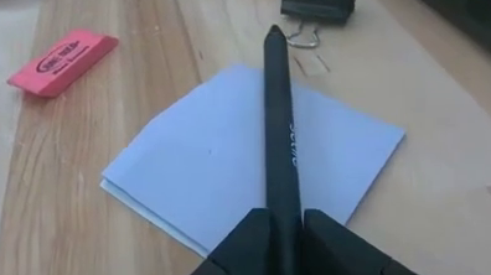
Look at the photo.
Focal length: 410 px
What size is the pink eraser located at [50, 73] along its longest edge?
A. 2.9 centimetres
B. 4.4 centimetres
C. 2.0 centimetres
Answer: B
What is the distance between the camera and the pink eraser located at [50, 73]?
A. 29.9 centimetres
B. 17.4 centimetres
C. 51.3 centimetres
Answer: B
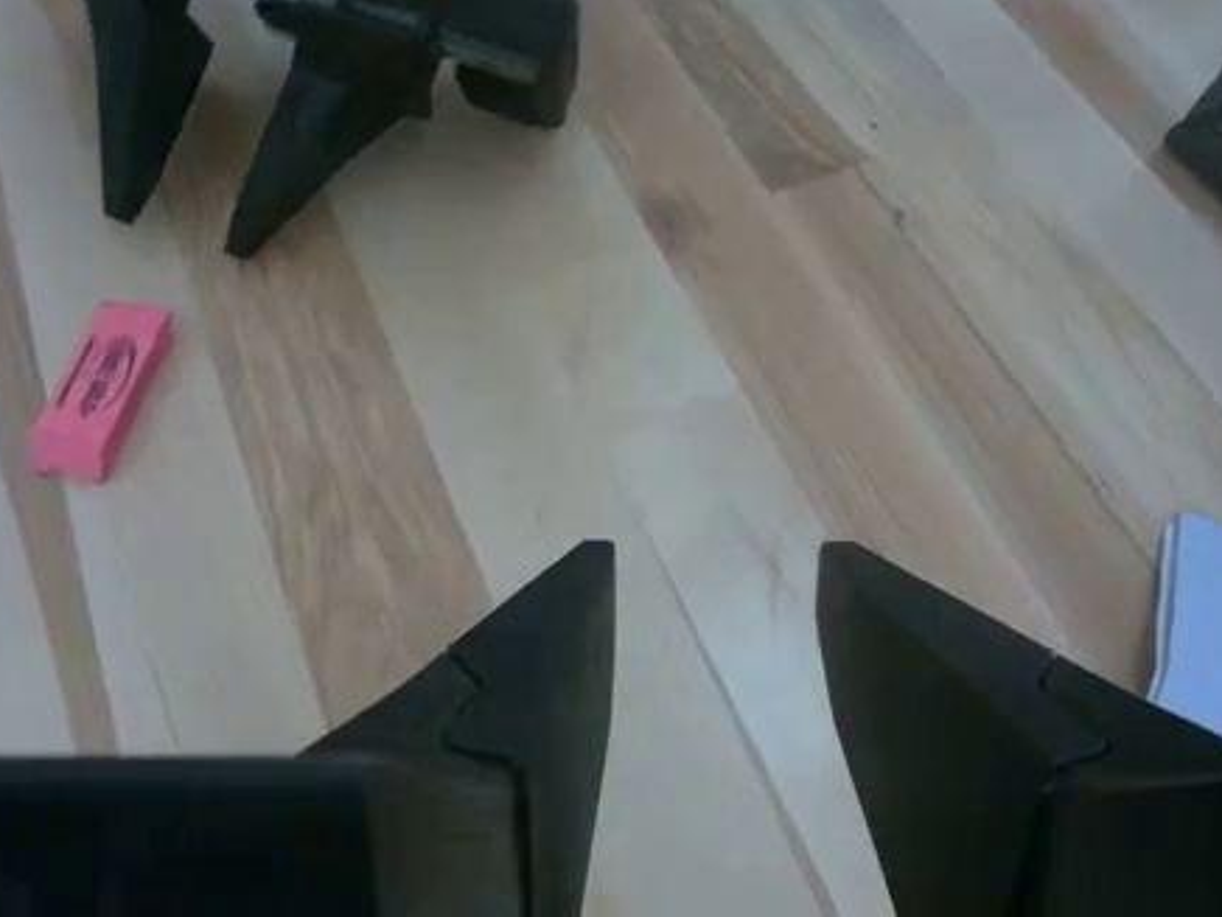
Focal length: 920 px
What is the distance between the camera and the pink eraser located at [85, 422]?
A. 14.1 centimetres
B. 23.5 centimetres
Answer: B
